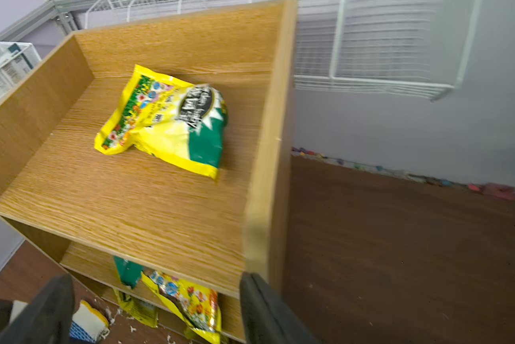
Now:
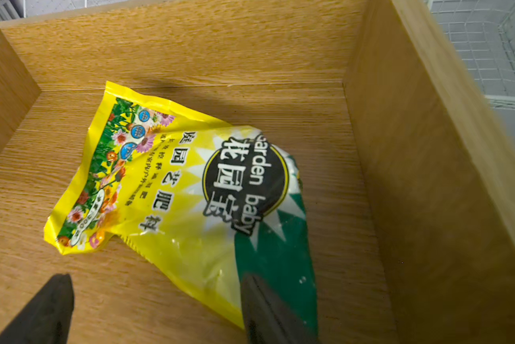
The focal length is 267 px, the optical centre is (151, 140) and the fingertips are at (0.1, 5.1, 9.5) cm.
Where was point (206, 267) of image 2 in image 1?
[174, 143]
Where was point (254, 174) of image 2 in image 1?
[201, 101]
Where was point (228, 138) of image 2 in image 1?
[194, 87]
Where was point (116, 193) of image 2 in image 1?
[135, 120]
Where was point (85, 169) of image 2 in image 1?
[120, 112]
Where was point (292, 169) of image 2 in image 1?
[216, 96]
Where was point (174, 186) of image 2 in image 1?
[164, 111]
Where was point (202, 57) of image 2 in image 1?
[196, 54]
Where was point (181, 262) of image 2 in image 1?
[163, 142]
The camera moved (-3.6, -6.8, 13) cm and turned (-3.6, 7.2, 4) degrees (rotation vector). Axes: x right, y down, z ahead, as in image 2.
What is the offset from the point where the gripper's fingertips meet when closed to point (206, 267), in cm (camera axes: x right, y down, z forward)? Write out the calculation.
In image 1: (174, 143)
Lens distortion: small
Corrected for the turn = (174, 143) rotated by (3.6, -7.2, -4) degrees = (140, 126)
Shift in y = 126 - 267 = -141 px
Pixels from centre = 126 - 140 = -14 px
Depth = (focal length · move down - pixels from centre · move ahead) / shift = (267 · (-6.8) - (-14) · 13) / (-141) = (-1815.6 - (-182)) / (-141) = -1633.6 / (-141) = 11.6 cm
Right of the camera ≈ 2.4 cm
Down from the camera ≈ 5.2 cm
From the fingertips = (right, down, depth) - fingertips = (2.4, 5.2, 11.6) - (0.1, 5.1, 9.5) = (2.3, 0.1, 2.1) cm
Between the fingers? no
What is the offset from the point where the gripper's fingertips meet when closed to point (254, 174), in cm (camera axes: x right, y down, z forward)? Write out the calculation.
In image 1: (201, 101)
Lens distortion: small, but non-square pixels can throw off triangulation
Estimated depth ≈ 12.3 cm
Right of the camera = (x - centre x) · depth / focal length = (254 - 151) · 12.3 / 267 = 4.7 cm
Down from the camera = (y - centre y) · depth / focal length = (174 - 140) · 12.3 / 267 = 1.6 cm
From the fingertips = (right, down, depth) - fingertips = (4.7, 1.6, 12.3) - (0.1, 5.1, 9.5) = (4.6, -3.5, 2.8) cm
Between the fingers? no
